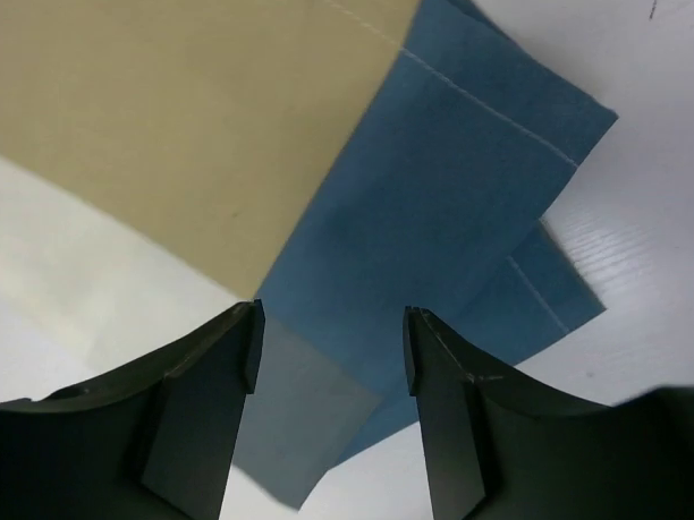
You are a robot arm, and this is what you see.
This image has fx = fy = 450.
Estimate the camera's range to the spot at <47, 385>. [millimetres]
257
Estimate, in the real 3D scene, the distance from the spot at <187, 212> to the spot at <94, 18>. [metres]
0.088
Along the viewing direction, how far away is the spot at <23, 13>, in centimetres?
18.9
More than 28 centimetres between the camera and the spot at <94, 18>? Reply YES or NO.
NO
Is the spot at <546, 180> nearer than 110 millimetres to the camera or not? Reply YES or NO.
NO
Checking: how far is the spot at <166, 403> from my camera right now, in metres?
0.079
